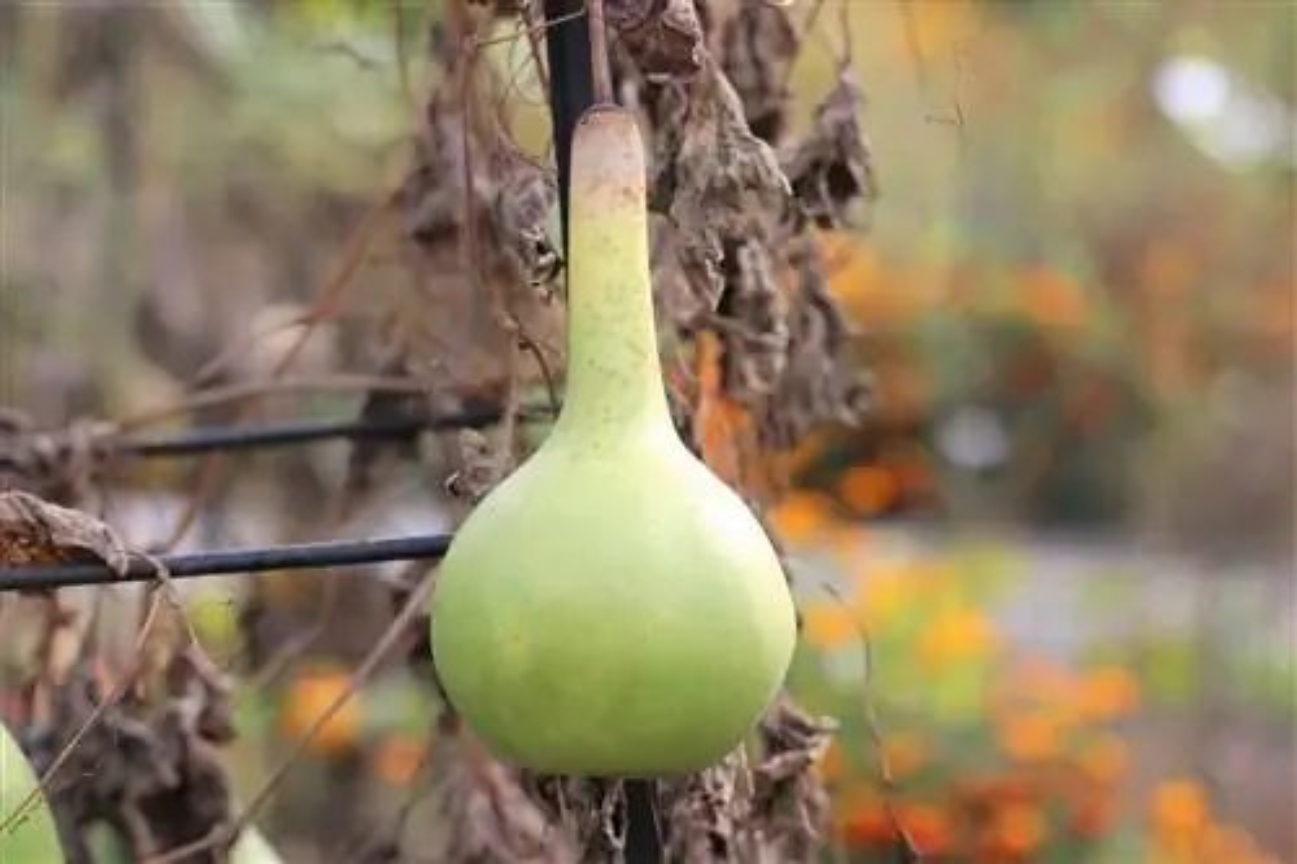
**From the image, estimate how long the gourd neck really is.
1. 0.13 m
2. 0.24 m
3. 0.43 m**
1

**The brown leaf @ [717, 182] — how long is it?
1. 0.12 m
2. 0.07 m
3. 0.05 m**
1

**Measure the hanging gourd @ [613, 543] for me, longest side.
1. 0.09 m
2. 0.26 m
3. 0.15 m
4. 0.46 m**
2

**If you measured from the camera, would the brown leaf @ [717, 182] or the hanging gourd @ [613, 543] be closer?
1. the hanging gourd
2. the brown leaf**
1

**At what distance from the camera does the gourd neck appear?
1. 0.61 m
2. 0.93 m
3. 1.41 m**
3

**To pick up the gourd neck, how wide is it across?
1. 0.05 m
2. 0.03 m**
2

